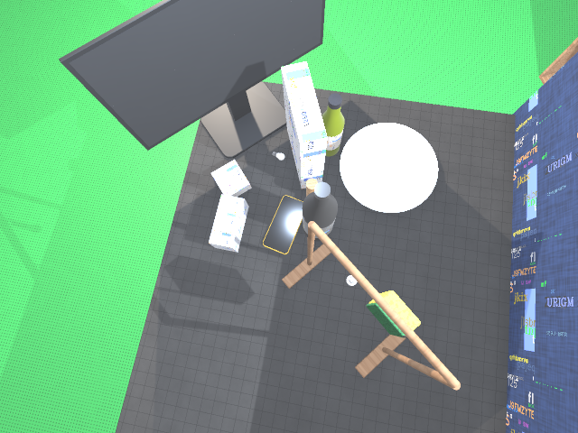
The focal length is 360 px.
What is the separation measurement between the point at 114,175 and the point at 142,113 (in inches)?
41.09

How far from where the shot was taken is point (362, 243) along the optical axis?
927 millimetres

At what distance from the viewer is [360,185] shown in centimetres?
95.9

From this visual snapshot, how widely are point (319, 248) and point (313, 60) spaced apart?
4.026ft

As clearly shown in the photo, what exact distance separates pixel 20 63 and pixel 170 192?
1120mm

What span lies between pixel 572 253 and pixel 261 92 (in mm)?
838

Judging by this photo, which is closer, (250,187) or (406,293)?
(406,293)

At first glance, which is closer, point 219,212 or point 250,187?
point 219,212

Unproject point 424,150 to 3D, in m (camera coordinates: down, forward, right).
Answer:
(-0.179, 0.966, 0.366)

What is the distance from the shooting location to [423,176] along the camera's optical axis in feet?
3.131

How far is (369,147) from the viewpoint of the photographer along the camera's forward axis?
98.9 centimetres

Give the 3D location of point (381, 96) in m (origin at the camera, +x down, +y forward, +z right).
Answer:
(-0.580, 1.723, 0.445)

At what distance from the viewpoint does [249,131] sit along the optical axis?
1.013 metres

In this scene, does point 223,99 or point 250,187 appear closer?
point 223,99

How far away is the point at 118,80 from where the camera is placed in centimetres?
66.4

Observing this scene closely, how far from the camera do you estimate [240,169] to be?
96.3cm

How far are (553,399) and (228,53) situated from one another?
941mm

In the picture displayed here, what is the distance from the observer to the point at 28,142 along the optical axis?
5.733 feet

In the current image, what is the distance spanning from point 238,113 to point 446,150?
582 millimetres

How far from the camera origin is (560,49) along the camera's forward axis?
5.718 ft

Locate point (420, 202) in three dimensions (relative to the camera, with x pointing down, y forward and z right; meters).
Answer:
(-0.036, 0.923, 0.339)
